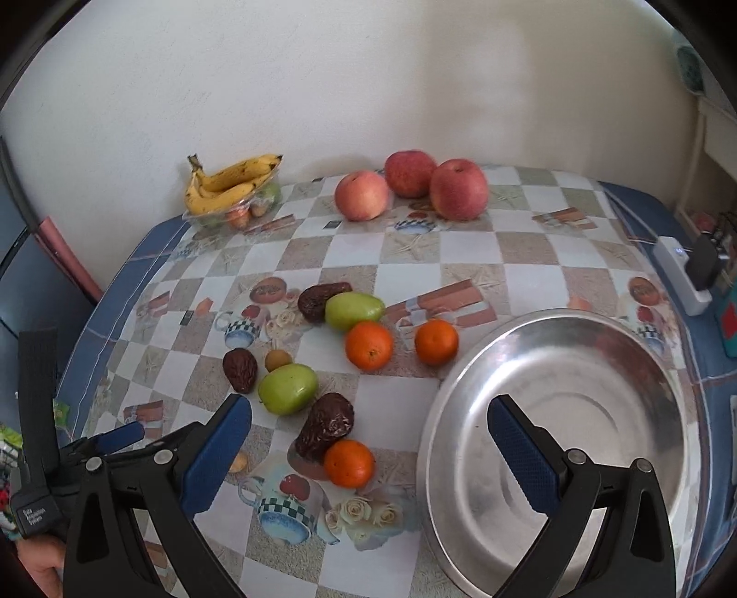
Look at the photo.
Is pixel (564,406) less than 39 centimetres from the camera?
=> yes
How far back is pixel (149,275) relative to pixel (543,227), as seen by the camera? [centimeters]
=> ~15.7 centimetres
How much distance separates the camera from pixel (529,475)? [centimeters]
=> ~6.8 centimetres
Let me know the depth of pixel (341,105). [centimeters]
=> ~37.1 centimetres
Which lies at a shorter distance from the camera: pixel (214,261) or pixel (558,263)?
=> pixel (558,263)
What is the true 3D distance from pixel (543,227) to pixel (529,475)? [centimeters]
=> ~33.0 centimetres
